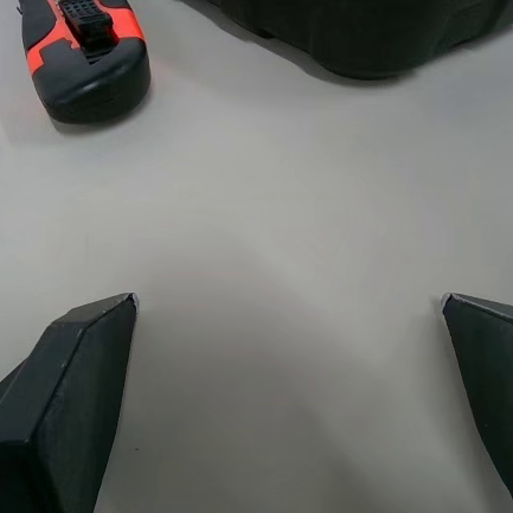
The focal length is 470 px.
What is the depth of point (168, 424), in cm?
9.3
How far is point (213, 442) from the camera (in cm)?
9.2
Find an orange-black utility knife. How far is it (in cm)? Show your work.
Pixel: (85, 50)
Opposite edges: (27, 61), (148, 61)
Size in the image = 148 - 27 = 121 px
Actual size ≈ 3.7 cm
Distance = focal length * actual size / size in the image = 470 * 3.7 / 121 = 14.4 cm
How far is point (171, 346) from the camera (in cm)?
10.3
